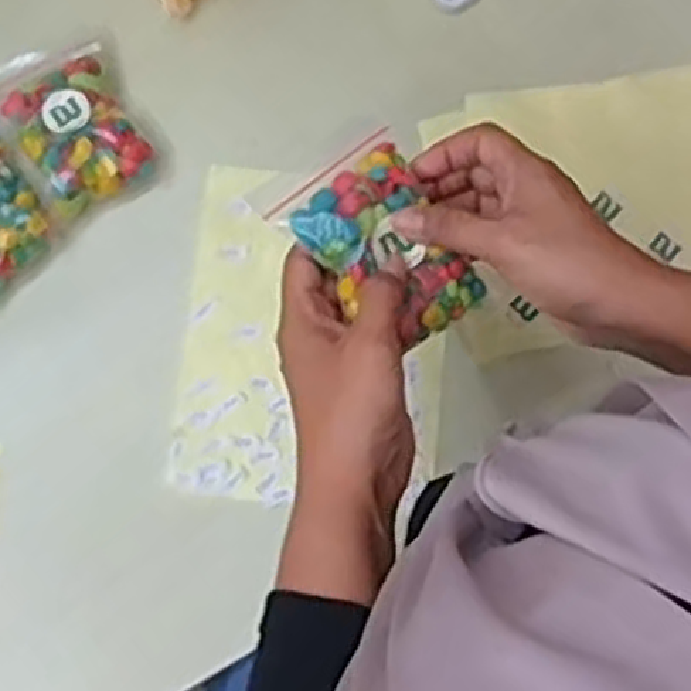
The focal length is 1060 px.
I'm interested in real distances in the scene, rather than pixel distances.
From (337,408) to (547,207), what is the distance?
0.135m

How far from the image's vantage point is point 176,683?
667 mm

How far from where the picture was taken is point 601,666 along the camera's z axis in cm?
27.8

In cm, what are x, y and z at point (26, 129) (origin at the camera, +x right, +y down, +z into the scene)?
(-20.4, -13.9, 67.2)

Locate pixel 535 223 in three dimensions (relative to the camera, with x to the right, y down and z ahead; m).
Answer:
(0.089, -0.058, 0.490)

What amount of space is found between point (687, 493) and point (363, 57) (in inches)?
18.58

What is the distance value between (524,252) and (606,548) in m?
0.210

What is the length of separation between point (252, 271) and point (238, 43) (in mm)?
154

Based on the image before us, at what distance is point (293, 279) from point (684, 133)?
0.314 m

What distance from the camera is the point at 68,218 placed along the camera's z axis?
693 mm

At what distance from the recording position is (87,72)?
26.81 inches

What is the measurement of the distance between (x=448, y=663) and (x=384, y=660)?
0.027m

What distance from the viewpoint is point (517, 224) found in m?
0.493

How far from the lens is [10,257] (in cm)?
66.7

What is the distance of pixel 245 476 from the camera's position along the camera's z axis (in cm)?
67.5

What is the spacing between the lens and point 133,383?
0.687m

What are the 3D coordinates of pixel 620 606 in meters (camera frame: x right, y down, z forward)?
(0.074, 0.069, 0.291)

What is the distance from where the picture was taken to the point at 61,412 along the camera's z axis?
68.4 centimetres
